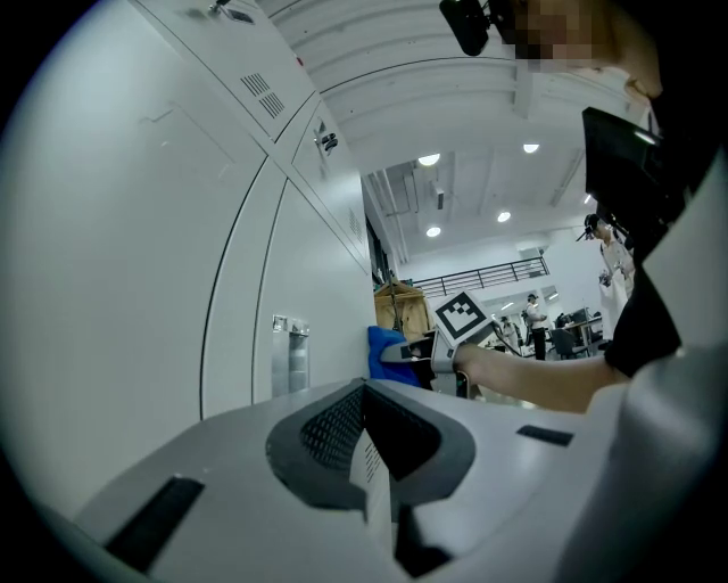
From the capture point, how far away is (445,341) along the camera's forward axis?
212 mm

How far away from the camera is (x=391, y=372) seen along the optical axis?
0.276m

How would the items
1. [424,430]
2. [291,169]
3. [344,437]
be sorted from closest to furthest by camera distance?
[424,430] < [344,437] < [291,169]

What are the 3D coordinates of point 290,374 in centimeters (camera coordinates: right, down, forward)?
(-5.4, 6.1, 11.7)

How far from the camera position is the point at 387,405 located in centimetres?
8.2

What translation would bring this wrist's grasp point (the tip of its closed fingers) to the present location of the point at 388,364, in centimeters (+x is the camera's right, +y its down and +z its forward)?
(3.7, 7.1, 17.4)

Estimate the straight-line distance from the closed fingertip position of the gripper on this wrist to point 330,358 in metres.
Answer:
0.079

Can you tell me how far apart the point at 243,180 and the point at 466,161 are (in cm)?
505.8

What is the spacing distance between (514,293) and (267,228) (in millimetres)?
7369

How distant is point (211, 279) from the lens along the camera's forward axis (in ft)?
0.246

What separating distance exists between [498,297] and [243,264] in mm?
7068

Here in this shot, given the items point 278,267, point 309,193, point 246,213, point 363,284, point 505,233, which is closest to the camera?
point 246,213

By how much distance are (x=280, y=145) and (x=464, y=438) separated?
0.274 metres

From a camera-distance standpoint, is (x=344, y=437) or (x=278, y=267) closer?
(x=344, y=437)

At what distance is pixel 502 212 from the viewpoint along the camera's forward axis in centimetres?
427.7

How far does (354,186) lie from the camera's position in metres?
0.454

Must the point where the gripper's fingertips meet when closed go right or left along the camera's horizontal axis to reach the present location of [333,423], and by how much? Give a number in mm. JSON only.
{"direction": "left", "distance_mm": 22}

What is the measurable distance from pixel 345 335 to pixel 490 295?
22.343 ft

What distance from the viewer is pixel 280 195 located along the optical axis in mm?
142

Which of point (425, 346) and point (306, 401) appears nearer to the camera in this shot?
point (306, 401)

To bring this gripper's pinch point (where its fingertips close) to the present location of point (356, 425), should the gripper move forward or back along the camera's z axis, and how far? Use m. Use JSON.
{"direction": "back", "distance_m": 0.018}

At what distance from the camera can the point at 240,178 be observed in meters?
0.098

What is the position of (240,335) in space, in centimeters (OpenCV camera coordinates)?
(-7.1, 2.4, 8.7)

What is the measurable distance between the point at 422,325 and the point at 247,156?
132.2 cm

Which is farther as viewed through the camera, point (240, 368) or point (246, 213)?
point (246, 213)

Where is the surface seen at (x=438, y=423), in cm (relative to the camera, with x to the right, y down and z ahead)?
(3.0, 5.2, 5.6)

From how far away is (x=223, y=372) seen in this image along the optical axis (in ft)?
0.232
